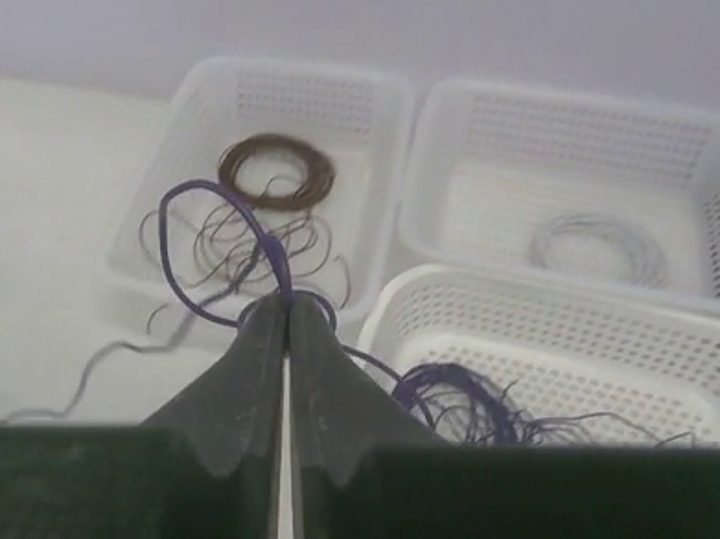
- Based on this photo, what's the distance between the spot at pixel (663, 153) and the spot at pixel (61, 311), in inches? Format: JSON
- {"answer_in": 26.8}
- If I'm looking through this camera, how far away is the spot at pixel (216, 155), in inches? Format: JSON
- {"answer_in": 33.9}
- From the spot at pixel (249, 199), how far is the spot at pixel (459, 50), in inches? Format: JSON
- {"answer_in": 11.3}
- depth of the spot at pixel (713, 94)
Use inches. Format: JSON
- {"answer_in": 30.6}
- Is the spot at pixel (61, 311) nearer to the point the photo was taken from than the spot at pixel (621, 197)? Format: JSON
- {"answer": true}
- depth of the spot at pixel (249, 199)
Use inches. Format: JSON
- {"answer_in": 32.2}
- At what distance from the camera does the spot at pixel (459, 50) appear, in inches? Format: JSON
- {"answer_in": 31.3}
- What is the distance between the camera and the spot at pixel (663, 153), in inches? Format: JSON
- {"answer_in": 32.6}
